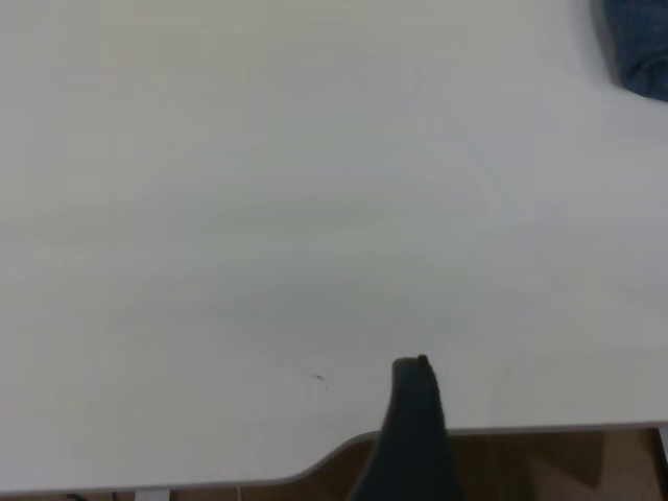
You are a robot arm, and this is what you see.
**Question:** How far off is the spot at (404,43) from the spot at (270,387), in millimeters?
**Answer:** 298 millimeters

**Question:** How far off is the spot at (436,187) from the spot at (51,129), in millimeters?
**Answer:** 273 millimeters

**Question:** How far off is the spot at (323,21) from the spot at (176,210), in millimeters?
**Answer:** 210 millimeters

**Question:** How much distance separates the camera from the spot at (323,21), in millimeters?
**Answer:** 522 millimeters

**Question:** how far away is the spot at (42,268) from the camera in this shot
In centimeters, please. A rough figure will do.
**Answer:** 40 centimeters

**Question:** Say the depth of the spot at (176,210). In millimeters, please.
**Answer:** 425 millimeters

